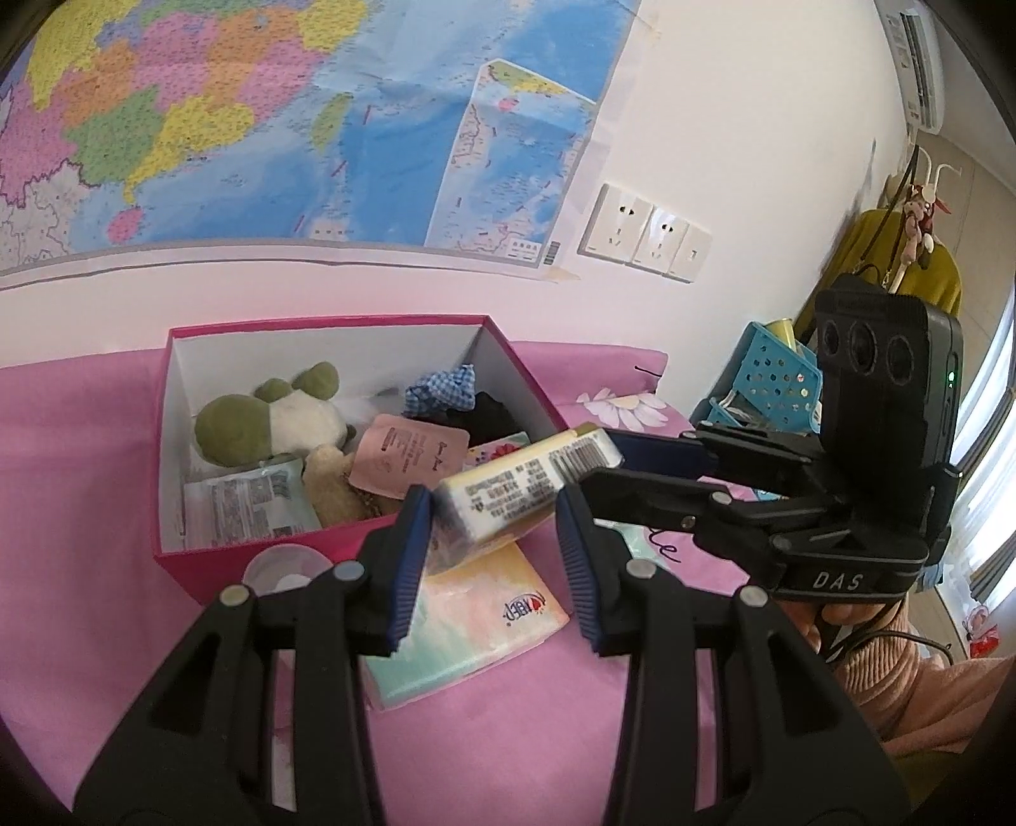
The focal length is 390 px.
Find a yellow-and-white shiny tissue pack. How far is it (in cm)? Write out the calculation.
Position in the image: (508, 490)
Opposite edges: (500, 457), (530, 528)
Size in the image = sqrt((530 - 500)**2 + (528 - 457)**2) = 77 px
Physical size ~ 2.5 cm
Depth = focal length * physical size / size in the image = 390 * 2.5 / 77 = 12.7 cm
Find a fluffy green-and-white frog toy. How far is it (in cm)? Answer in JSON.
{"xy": [266, 420], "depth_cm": 24.3}
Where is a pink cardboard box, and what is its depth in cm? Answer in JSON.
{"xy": [209, 560], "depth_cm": 13.7}
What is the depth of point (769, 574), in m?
0.08
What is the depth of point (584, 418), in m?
0.47
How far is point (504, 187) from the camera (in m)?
0.32
